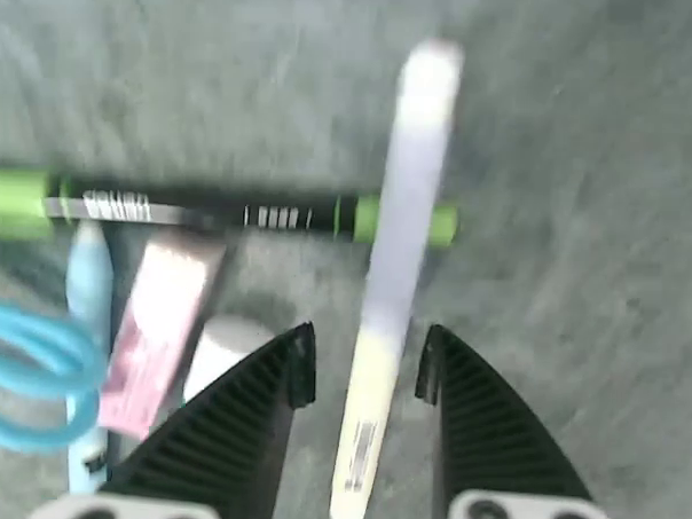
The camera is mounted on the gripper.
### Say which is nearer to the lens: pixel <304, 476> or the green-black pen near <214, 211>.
the green-black pen near <214, 211>

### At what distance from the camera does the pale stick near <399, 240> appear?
~0.136 meters

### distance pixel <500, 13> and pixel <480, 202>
~0.048 meters

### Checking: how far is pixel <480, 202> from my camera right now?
~0.143 meters

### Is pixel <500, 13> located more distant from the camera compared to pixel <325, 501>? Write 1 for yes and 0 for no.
0

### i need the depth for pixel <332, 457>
~0.176 meters

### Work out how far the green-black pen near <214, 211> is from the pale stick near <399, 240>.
~0.052 meters

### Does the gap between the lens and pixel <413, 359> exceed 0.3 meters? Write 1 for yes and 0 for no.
0

